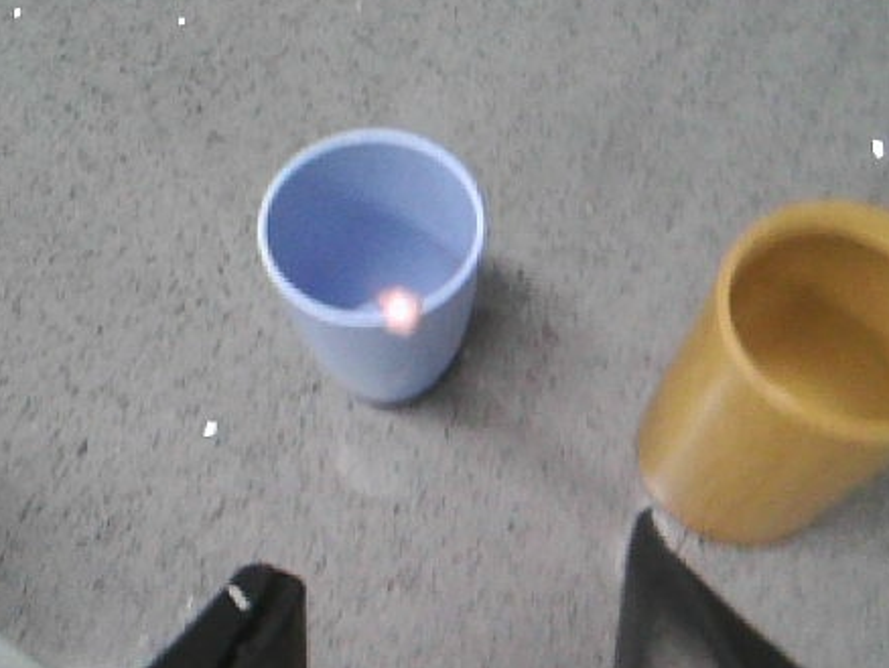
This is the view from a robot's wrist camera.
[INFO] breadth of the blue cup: 74 mm.
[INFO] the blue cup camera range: 387 mm.
